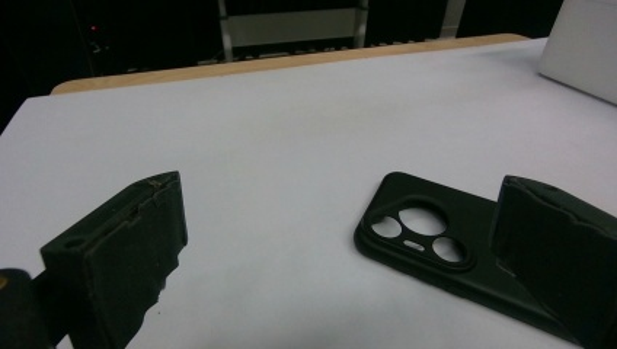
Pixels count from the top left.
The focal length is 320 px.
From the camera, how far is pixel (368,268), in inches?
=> 7.0 in, roughly.
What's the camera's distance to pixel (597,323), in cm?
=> I'd say 6.1 cm.
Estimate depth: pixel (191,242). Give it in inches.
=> Approximately 7.4 in.
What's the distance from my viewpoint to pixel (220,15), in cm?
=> About 152.6 cm from the camera.
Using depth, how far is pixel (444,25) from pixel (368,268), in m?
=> About 2.721 m.
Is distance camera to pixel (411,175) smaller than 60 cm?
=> yes
